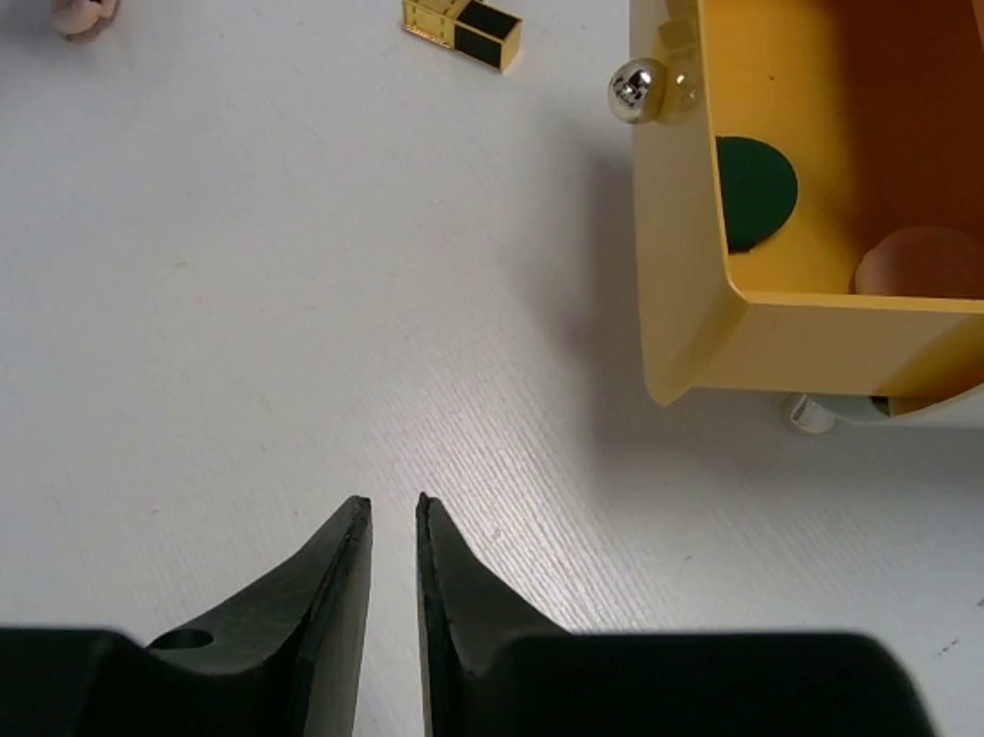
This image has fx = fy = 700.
**Question:** Should the jaws be shifted right to match up with the yellow drawer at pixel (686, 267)?
**Answer:** yes

**Question:** Please estimate how far the green disc lies ahead of the gripper tips along its pointing axis. A rough figure will do. Answer in a sentence.
**Answer:** The green disc is 17 cm ahead.

**Question:** Is the green disc leftward or rightward of the gripper? Tell me briefly.
**Answer:** Right, that's it.

**Question:** How far must the jaws travel forward to reach the level of the yellow drawer? A rough figure will do. Answer in a sentence.
**Answer:** I'd say 11 cm.

**Question:** 7.9 cm forward along the gripper axis — would that still leave it short of the silver knob?
**Answer:** yes

**Question:** How far left or right of the fingertips is the silver knob? A rough figure will do. Tell me briefly.
**Answer:** About 8 cm to the right.

